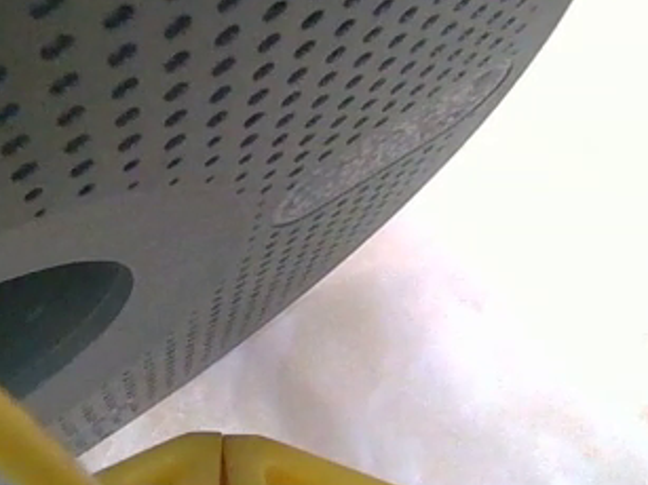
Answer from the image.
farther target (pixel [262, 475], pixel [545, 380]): pixel [545, 380]
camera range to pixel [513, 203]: 9 inches
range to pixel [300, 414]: 8 inches
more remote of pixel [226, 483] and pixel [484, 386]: pixel [484, 386]
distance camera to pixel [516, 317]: 8 inches
